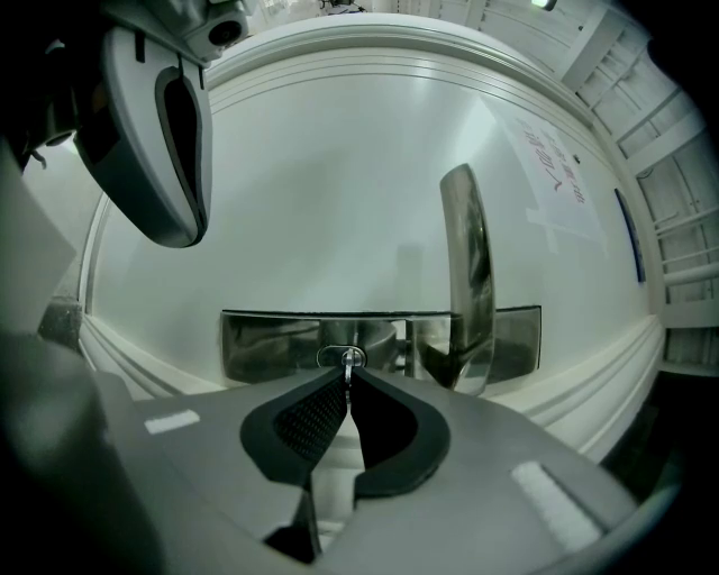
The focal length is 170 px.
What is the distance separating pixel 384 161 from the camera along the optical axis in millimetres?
161

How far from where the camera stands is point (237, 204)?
164 millimetres

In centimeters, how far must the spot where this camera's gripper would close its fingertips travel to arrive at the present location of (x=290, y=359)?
5.7

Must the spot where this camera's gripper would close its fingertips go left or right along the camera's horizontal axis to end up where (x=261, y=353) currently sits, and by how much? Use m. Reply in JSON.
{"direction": "left", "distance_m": 0.080}

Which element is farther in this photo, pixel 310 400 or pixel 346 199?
pixel 346 199

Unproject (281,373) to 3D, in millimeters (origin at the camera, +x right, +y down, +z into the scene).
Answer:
(-66, 78, 131)

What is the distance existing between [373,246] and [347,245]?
0.076 feet

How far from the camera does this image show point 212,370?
140mm

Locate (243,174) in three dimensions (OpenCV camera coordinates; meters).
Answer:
(-0.146, -0.140, 0.170)

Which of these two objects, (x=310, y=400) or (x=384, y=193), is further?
(x=384, y=193)

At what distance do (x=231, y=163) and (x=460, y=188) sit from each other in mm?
277

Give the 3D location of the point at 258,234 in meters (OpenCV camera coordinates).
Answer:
(-0.102, -0.052, 0.157)

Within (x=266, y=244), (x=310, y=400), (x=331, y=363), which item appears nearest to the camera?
(x=310, y=400)

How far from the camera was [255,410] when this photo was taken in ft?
0.173

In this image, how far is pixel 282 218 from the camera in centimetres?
15.8

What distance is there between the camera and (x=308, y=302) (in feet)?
0.480

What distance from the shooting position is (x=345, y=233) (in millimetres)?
152

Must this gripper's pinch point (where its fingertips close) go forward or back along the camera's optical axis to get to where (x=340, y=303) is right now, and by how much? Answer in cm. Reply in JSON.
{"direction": "forward", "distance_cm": 3.8}

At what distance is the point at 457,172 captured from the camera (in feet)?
0.267

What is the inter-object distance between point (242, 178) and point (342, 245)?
16.6 centimetres

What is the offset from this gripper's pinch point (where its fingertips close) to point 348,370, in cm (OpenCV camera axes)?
(0.1, 0.1, -0.7)

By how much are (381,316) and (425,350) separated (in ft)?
0.148

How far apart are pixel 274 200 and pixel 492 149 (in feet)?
0.955

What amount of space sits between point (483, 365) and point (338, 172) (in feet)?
0.669

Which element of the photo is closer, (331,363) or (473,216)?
(473,216)

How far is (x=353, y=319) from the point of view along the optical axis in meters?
0.135

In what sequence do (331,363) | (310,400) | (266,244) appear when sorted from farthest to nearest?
(266,244)
(331,363)
(310,400)
